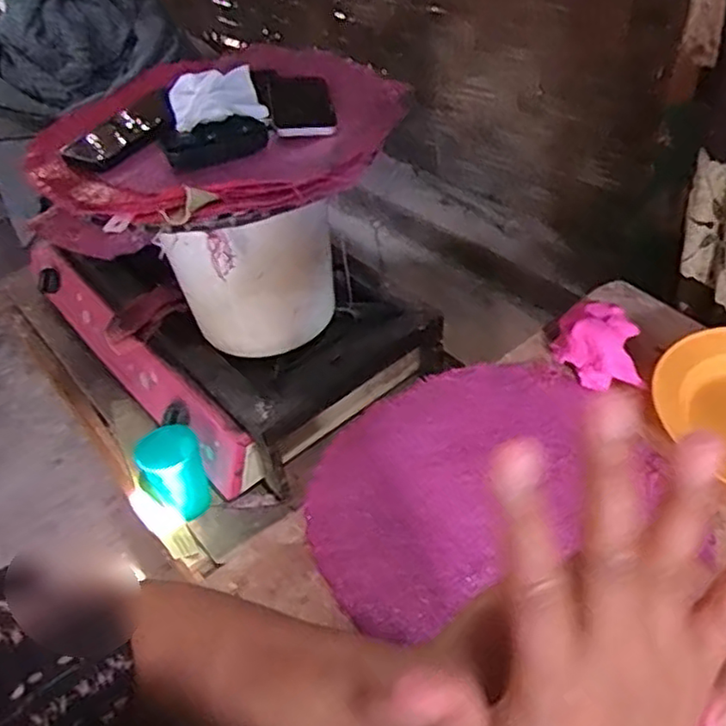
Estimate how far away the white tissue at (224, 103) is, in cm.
78.5
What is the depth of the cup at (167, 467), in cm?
88.5
